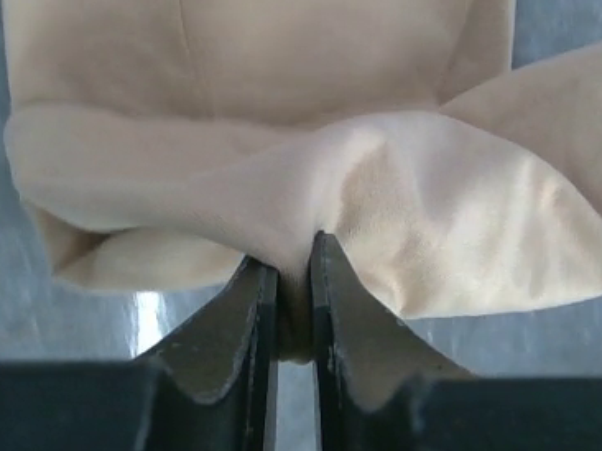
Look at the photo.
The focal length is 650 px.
the surface at <512, 15> vs the surface at <466, 170> farther	The surface at <512, 15>
viewer distance to the surface at <540, 122>	20.7 cm
camera range to the surface at <339, 313>	9.6 cm
the surface at <586, 201> depth value	18.9 cm
range the surface at <540, 122> to the surface at <362, 163>	8.1 cm
Distance (the surface at <339, 313>, the surface at <586, 201>)	12.4 cm
the surface at <362, 163> depth value	15.9 cm
distance from camera to the surface at <592, 112>	20.0 cm
